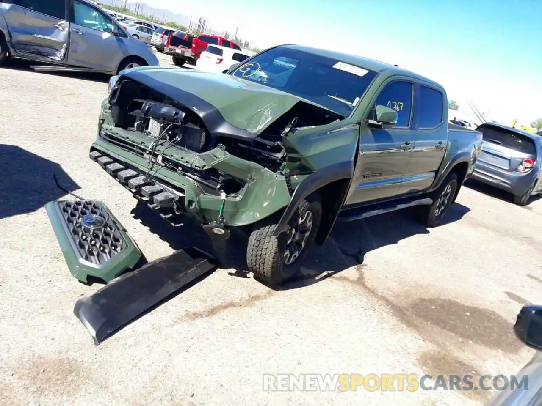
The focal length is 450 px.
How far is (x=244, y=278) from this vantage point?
3822 millimetres

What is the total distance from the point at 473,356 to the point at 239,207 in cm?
222

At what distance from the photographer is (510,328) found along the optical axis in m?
4.20

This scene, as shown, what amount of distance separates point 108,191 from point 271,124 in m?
2.23

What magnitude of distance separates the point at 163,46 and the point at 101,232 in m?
25.7

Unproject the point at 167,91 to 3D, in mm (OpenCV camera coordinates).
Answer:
(-822, -886, 3580)

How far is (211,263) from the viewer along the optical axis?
3799 millimetres

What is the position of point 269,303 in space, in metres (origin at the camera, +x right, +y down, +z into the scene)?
(-0.01, 0.80, 3.56)

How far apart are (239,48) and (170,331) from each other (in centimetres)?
2418

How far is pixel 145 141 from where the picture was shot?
12.3 ft

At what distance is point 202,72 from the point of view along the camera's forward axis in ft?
14.6

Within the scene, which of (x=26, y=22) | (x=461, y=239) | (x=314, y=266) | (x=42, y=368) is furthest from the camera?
(x=26, y=22)

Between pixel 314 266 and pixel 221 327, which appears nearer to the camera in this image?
pixel 221 327

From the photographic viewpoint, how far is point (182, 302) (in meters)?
3.31

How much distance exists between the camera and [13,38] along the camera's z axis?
839 cm

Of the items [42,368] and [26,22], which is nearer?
[42,368]

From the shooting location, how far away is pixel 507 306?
4656 mm

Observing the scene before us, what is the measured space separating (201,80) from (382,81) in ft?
5.88

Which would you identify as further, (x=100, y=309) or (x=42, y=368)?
(x=100, y=309)

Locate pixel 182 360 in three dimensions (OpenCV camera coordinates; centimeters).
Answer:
(-54, 96, 275)

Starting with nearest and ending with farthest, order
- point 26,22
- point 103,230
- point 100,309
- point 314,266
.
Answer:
1. point 100,309
2. point 103,230
3. point 314,266
4. point 26,22

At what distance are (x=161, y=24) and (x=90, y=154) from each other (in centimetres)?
6021

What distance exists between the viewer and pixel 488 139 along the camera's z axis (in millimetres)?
10422
